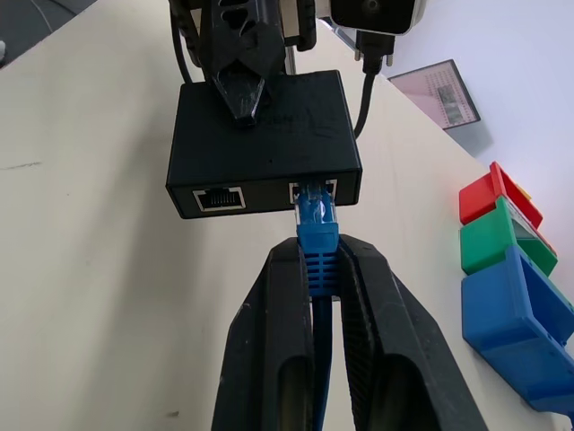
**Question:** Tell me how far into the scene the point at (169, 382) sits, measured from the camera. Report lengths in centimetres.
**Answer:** 18.0

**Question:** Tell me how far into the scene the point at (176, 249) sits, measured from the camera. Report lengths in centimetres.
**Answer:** 22.3

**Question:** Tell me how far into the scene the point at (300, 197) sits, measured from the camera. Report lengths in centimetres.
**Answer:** 10.6

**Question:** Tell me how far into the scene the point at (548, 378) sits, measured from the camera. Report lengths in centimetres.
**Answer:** 34.7

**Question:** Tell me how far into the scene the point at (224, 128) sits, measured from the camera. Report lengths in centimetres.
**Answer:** 11.4

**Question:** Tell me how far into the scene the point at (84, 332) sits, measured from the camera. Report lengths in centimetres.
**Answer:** 16.9

